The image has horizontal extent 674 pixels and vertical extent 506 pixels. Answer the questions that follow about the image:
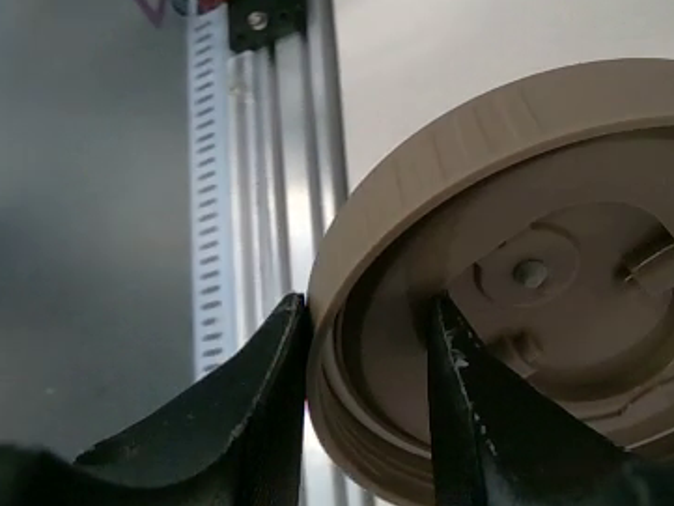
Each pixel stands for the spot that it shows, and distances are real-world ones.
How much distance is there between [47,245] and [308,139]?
28.6 cm

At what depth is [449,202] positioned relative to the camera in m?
0.127

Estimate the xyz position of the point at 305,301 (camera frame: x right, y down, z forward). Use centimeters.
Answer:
(-0.6, 0.9, 14.5)

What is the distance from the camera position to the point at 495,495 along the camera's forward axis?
0.229 ft

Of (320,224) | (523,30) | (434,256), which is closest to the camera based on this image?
(434,256)

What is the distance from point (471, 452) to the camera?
0.086 m

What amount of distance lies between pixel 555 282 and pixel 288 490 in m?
0.067

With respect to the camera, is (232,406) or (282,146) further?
(282,146)

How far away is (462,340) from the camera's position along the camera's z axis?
0.119 m

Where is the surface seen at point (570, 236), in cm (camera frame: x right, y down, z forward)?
(4.5, -0.3, 13.7)

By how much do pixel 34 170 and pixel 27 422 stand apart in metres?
0.227

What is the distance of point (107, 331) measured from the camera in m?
0.583

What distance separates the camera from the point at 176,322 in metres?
0.540

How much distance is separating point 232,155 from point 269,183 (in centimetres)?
4.5

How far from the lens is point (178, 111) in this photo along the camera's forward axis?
1.923 ft

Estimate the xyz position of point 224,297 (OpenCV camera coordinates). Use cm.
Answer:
(-7.7, 3.0, 51.7)

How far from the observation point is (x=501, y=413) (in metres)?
0.090

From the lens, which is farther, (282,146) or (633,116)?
(282,146)

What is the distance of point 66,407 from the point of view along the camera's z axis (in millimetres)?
595

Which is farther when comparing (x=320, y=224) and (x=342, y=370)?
(x=320, y=224)

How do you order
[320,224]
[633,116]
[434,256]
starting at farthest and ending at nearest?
[320,224], [434,256], [633,116]

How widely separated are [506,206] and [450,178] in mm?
21

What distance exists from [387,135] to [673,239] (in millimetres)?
338
